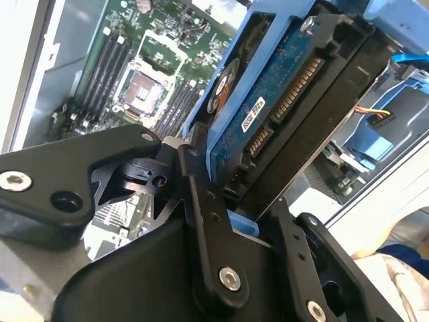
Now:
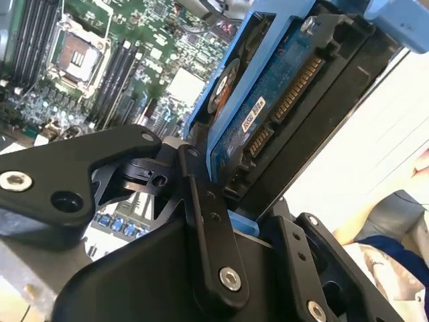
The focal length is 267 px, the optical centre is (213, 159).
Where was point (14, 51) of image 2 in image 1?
[85, 88]
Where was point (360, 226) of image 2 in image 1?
[384, 239]
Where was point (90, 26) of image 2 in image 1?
[158, 65]
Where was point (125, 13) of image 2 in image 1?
[192, 54]
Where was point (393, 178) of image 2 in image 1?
[423, 197]
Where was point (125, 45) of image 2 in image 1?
[190, 83]
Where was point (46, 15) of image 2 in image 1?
[119, 56]
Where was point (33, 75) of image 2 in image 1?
[100, 108]
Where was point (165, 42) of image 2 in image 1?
hidden
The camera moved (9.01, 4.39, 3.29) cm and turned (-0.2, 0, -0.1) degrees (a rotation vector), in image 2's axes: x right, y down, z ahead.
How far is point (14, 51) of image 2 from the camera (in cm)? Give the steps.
In image 1: (85, 88)
Lens distortion: small
Without the rotation = (85, 88) rotated by (0.2, 0, 0.1) degrees = (85, 87)
Shift in x = 85 − 14 = 71 px
Pixels from centre = 85 − 213 = -128 px
Depth = (focal length × move right − pixels from centre × move ahead) / shift = (267 × 9.01 − (-128) × 3.29) / 71 = (2405.67 − (-421.12)) / 71 = 2826.79 / 71 = 39.8 cm
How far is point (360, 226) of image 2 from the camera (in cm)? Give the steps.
In image 1: (384, 239)
Lens distortion: small
Without the rotation = (384, 239) rotated by (0.2, 0, 0.1) degrees = (384, 238)
Shift in x = 384 − 360 = 24 px
Pixels from centre = 384 − 213 = 171 px
Depth = (focal length × move right − pixels from centre × move ahead) / shift = (267 × 9.01 − 171 × 3.29) / 24 = (2405.67 − 562.59) / 24 = 1843.08 / 24 = 76.8 cm
